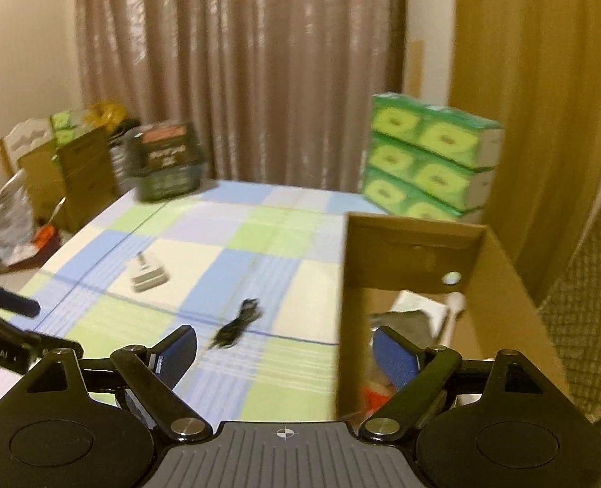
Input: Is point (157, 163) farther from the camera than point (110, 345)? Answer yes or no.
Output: Yes.
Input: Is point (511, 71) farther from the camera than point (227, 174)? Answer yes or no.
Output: No.
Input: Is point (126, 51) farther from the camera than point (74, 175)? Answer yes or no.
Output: Yes.
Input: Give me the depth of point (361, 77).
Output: Approx. 53.4 inches.
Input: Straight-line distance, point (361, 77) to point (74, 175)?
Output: Approx. 51.6 inches.
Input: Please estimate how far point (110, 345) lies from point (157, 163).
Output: Approx. 17.3 inches.
